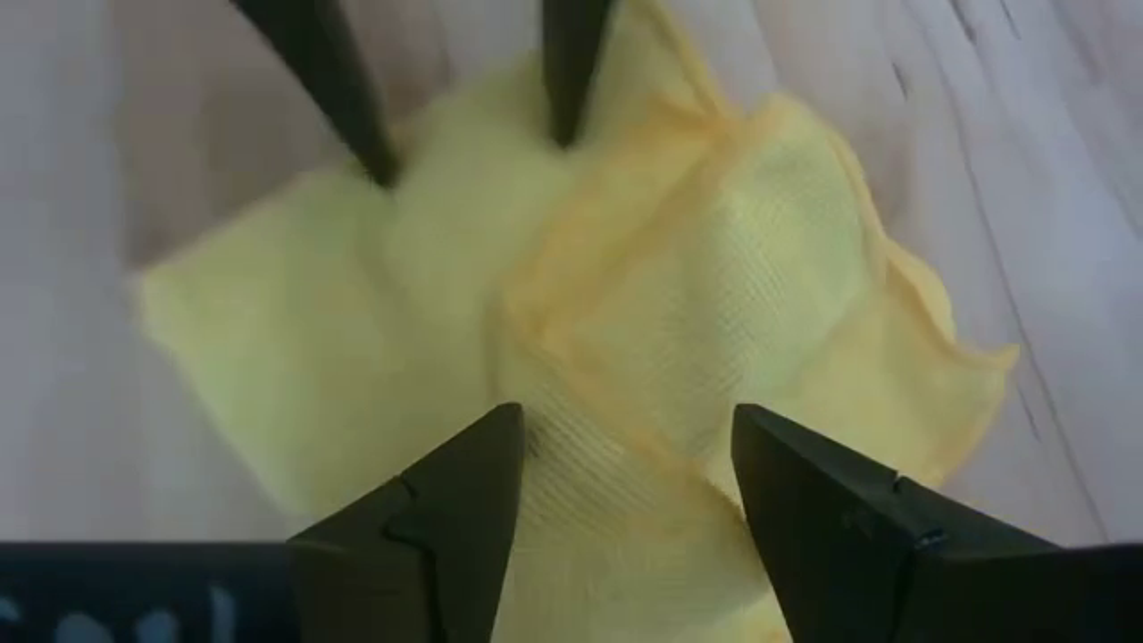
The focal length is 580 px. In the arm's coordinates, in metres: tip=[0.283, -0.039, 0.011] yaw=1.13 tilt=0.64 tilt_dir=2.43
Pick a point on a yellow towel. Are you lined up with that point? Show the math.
Yellow towel: at (640, 279)
Going straight down, the gripper lands at: (617, 427)
Gap right in the picture ≈ 0.005 m
Gap up in the picture ≈ 0.031 m
Picture right, in the arm's axes = (cos(yaw), sin(yaw)) = (cos(1.13), sin(1.13)) = (0.427, 0.904)
Picture up, in the arm's axes = (-sin(yaw), cos(yaw)) = (-0.904, 0.427)
Move = gap right × picture right + gap up × picture up = 0.005 × (0.427, 0.904) + 0.031 × (-0.904, 0.427) = (-0.026, 0.018) m
New position = tip + move = (0.283, -0.039) + (-0.026, 0.018) = (0.257, -0.021) m
Distance to move = √((-0.026)² + 0.018²) = 0.032 m
Lined up (within 0.02 m)? 0.032 ≥ 0.02, so no
